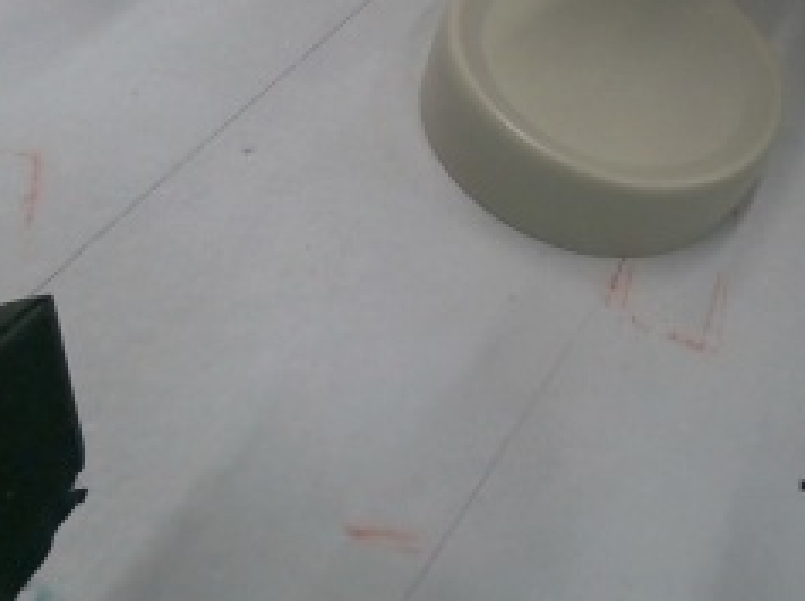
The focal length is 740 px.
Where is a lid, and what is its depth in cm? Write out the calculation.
Position in the image: (606, 117)
Endpoints: (422, 122), (776, 122)
Apparent size = 776 - 422 = 354 px
Real size ≈ 8.1 cm
Depth = focal length * real size / apparent size = 740 * 8.1 / 354 = 16.9 cm
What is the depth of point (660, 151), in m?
0.16
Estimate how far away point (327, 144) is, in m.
0.17
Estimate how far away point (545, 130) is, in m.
0.15
